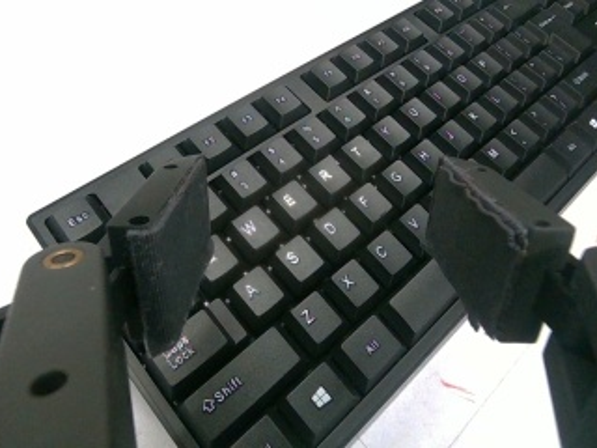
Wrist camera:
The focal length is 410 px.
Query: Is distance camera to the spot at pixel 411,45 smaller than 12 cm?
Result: No.
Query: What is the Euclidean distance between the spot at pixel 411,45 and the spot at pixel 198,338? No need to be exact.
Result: 17 cm.
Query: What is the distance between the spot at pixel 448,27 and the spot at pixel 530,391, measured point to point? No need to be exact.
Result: 18 cm.
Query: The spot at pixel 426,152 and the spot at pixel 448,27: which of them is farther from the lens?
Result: The spot at pixel 448,27.
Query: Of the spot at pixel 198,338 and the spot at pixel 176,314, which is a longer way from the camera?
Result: The spot at pixel 198,338.
